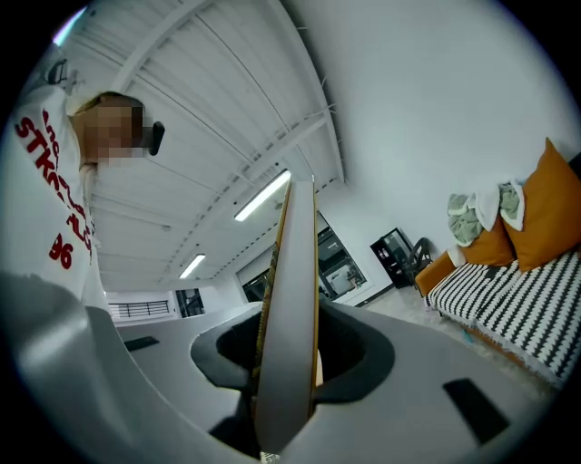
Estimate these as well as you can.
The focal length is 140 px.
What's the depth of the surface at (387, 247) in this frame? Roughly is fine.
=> 2.3 meters.
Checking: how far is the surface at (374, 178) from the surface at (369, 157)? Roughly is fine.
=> 0.4 meters.
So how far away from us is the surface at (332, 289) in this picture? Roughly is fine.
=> 3.3 meters.
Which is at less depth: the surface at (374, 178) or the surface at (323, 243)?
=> The surface at (374, 178).
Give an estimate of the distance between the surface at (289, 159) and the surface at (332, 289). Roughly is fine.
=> 3.1 meters.
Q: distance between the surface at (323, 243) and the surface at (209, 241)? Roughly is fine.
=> 2.8 meters.
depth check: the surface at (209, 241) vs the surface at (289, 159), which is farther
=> The surface at (209, 241).
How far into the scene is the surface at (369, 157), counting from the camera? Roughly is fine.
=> 1.7 meters.
